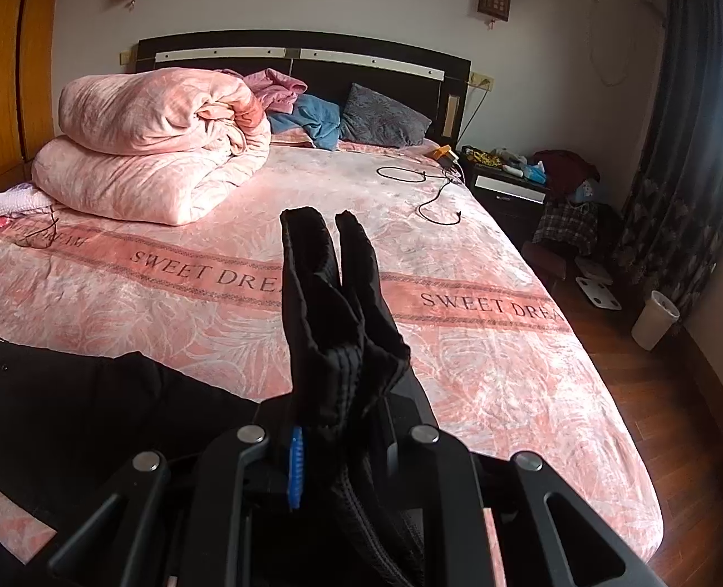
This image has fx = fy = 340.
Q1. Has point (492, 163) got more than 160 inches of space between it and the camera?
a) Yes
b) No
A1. b

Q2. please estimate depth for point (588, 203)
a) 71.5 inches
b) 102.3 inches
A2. a

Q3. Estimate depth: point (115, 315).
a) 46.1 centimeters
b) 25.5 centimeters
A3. a

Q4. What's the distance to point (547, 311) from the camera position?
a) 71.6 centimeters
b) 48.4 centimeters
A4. a

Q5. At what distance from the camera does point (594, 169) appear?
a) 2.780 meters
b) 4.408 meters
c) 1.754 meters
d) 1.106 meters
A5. c

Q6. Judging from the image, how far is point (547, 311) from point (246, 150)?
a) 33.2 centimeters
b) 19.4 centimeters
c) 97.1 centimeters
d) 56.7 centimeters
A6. c

